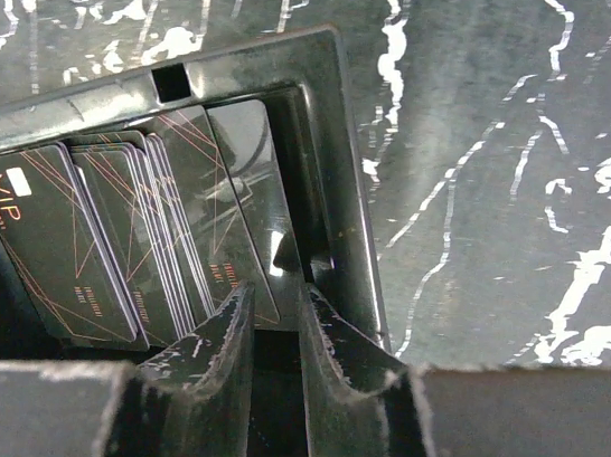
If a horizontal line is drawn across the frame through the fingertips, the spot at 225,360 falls below it.
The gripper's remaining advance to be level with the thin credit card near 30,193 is 4 centimeters.
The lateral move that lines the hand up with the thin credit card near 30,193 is 9 centimeters left.
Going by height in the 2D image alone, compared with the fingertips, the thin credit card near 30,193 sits higher.
